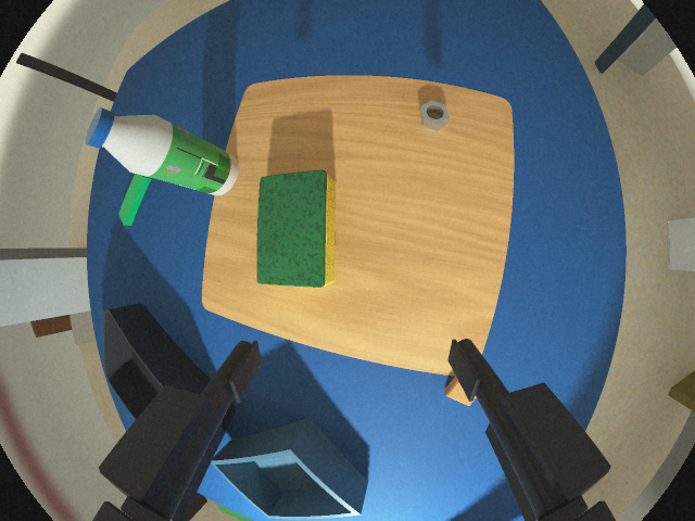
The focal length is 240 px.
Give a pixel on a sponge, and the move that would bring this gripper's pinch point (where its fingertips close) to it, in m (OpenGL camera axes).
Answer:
(297, 229), offset (-0.045, 0.072, -0.086)

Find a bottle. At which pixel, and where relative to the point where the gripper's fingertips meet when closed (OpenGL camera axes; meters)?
(163, 151), offset (-0.154, 0.135, -0.034)

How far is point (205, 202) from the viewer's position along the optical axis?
263mm

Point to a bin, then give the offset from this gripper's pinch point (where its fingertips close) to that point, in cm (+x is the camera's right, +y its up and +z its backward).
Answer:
[287, 480], offset (-9.4, -28.3, -14.1)

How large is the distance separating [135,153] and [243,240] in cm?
14.8

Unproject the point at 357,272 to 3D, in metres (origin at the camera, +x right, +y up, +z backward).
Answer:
(0.010, -0.012, -0.225)

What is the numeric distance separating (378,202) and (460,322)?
0.448 feet

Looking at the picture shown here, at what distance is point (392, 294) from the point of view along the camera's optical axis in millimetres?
219

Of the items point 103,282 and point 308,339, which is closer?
point 308,339

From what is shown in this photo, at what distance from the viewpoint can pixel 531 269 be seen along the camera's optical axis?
7.50 inches

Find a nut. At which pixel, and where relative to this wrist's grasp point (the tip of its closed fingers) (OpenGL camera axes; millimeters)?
(437, 110), offset (85, 194, -86)

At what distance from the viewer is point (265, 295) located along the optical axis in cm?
24.6

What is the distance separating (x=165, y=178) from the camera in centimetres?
17.2

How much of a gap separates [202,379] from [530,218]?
0.430 metres

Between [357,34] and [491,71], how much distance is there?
0.171 metres

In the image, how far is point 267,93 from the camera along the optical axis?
0.242 m

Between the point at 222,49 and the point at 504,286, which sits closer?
the point at 504,286

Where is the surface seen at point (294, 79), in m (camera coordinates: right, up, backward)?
(-0.064, 0.218, -0.234)

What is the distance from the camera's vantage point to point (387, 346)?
0.727ft

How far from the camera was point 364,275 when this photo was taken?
224 mm

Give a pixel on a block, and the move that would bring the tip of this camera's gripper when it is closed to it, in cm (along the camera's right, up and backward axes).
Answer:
[457, 392], offset (10.3, -8.1, -8.3)
